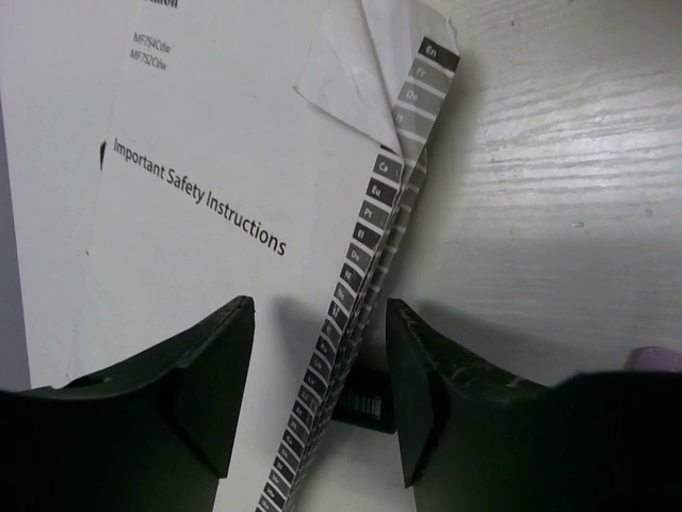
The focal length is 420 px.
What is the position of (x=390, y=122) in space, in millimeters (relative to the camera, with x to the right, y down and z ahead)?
(18, -44, 132)

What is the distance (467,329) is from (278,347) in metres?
0.076

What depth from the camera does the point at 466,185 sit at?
0.154 m

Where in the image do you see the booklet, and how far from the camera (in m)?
(192, 203), 0.199 m

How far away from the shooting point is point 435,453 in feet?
0.249

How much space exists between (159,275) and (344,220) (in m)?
0.122

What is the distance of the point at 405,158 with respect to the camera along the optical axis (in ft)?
0.436

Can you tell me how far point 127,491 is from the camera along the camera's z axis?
66mm

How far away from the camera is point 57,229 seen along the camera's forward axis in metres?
0.309

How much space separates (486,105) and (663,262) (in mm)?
76

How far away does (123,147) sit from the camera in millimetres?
228

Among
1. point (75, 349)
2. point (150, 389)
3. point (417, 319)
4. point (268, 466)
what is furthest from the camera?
point (75, 349)

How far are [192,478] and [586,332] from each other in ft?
0.416

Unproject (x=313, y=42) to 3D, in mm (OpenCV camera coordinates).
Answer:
(-7, -76, 144)

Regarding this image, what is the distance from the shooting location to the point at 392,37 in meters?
0.129

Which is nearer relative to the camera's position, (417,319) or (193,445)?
(193,445)

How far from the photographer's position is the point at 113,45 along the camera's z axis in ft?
0.845

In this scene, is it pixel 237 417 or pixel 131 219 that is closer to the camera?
pixel 237 417
